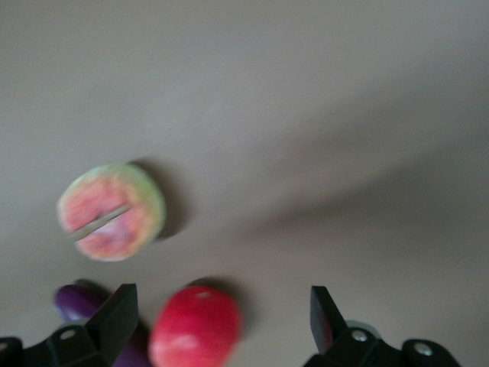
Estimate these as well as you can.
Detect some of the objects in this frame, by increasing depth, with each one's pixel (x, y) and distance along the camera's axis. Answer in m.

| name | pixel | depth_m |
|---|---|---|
| pink and green toy fruit | [111, 212] | 0.218 |
| red toy fruit | [199, 326] | 0.226 |
| purple toy eggplant | [82, 299] | 0.289 |

